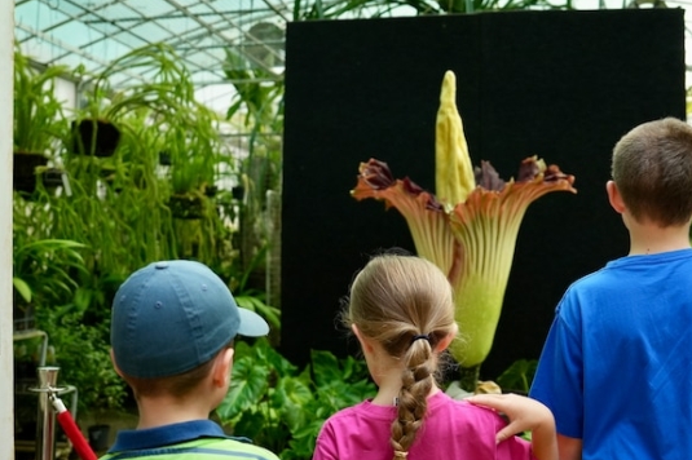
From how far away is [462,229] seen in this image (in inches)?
98.1

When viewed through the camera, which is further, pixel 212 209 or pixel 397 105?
pixel 212 209

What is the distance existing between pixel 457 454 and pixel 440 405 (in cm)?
6

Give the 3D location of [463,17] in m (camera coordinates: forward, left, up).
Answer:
(3.30, -0.46, 0.82)

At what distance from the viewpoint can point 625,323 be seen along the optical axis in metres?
1.05

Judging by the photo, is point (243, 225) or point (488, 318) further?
point (243, 225)

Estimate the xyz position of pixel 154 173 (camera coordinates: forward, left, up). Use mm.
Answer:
(4745, 1051, 307)

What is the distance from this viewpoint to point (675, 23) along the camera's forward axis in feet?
10.2

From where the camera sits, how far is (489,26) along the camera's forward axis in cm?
325

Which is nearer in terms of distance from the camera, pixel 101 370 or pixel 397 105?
pixel 397 105

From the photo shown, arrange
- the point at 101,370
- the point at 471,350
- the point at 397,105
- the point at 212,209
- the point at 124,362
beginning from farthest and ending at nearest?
the point at 212,209, the point at 101,370, the point at 397,105, the point at 471,350, the point at 124,362

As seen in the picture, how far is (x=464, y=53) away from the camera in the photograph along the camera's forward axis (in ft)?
10.8

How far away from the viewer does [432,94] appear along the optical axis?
10.8ft

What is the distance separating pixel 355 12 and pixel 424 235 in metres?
2.08

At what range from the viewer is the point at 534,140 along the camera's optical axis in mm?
3188

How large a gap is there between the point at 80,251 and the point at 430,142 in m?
2.14

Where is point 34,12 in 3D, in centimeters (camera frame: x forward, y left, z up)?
(836, 296, 207)

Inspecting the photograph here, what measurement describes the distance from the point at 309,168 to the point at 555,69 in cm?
103

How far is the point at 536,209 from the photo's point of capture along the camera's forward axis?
3.18m

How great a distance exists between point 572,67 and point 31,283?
241cm

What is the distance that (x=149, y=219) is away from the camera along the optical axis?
474 cm

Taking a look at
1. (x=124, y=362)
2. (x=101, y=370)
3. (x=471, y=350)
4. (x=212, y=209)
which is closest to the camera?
(x=124, y=362)

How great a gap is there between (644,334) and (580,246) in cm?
219
